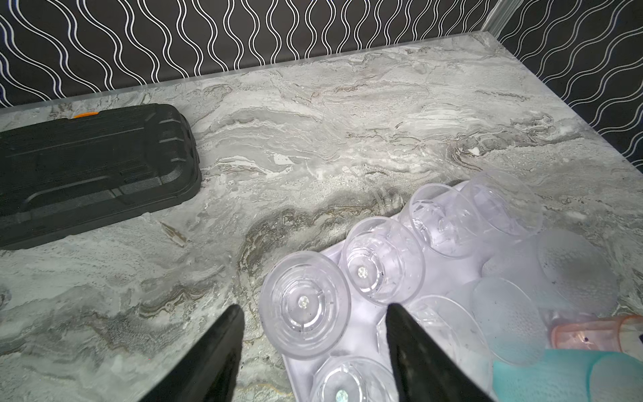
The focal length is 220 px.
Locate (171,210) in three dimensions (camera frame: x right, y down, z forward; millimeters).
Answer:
(-210, 29, 326)

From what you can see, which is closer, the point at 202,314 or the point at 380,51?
the point at 202,314

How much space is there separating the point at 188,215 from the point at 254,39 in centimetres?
36.3

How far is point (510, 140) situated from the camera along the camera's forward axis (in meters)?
0.438

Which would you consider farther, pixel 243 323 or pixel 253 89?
pixel 253 89

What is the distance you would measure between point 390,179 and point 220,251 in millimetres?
283

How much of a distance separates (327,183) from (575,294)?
0.375m

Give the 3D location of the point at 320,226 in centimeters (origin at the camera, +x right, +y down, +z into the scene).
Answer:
(0.6, 5.1, 33.3)

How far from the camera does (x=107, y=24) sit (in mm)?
375

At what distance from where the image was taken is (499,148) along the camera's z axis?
0.428m

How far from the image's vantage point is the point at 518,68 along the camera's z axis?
21.57 inches

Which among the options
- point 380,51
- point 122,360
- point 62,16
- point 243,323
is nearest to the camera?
point 243,323

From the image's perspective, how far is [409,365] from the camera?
0.082 m

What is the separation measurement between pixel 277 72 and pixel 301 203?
29.1 centimetres

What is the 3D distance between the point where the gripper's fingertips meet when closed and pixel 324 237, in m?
0.232

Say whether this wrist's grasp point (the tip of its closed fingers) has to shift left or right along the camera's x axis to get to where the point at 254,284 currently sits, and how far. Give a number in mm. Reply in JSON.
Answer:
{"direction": "left", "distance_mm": 81}

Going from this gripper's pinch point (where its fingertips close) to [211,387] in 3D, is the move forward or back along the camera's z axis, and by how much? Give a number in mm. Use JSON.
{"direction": "back", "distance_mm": 26}

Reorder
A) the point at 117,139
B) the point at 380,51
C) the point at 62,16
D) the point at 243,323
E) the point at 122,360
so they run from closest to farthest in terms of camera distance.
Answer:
the point at 243,323 < the point at 122,360 < the point at 117,139 < the point at 62,16 < the point at 380,51

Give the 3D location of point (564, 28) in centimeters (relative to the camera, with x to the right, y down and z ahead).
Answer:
(57.8, -34.9, 52.2)

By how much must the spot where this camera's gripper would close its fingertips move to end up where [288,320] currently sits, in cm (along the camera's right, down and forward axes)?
(-3.4, 9.6, 17.4)

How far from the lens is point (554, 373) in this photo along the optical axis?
204 mm

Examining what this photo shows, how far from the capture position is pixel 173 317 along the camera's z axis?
10.55 inches

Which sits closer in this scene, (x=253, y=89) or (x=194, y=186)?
(x=194, y=186)

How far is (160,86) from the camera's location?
0.452 m

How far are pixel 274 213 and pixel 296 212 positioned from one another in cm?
3.2

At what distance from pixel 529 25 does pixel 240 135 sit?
2.553 feet

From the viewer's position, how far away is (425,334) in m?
0.078
